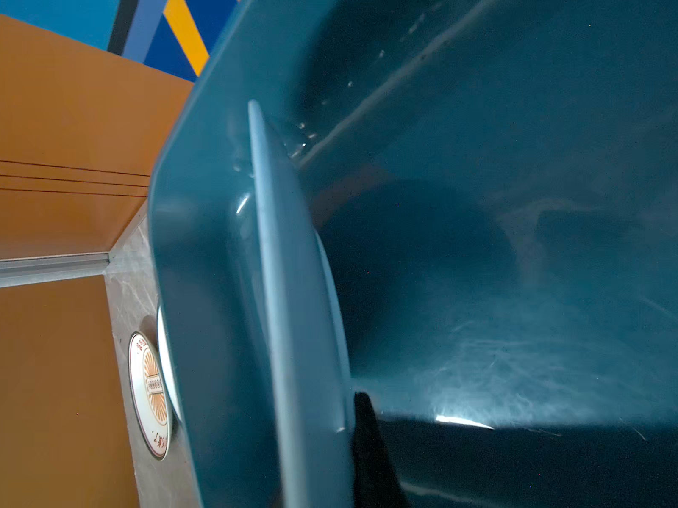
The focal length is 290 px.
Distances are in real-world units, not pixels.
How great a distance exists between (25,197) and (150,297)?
20.3 centimetres

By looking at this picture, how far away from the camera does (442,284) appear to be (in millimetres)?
139

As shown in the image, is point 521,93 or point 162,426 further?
point 162,426

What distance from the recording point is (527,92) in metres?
0.11

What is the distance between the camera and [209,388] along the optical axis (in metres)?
0.21

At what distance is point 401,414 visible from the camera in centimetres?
16.0

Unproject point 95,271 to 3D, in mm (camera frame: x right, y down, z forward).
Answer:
(-576, 37, 672)

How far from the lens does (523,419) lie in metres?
0.12

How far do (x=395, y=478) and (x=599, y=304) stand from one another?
0.316ft

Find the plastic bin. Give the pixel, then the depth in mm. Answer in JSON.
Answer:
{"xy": [511, 221], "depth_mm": 119}

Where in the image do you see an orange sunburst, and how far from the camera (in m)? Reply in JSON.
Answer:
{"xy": [154, 386], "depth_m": 0.455}

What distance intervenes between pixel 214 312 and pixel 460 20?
0.743 feet

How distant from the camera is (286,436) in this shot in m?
0.06

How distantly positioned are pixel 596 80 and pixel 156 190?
0.24 metres

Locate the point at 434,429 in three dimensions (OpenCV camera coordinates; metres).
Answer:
(0.049, 0.084, 0.149)

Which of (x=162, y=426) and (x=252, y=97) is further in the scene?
(x=162, y=426)

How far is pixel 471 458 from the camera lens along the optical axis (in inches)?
5.46

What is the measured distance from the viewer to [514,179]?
0.383 feet
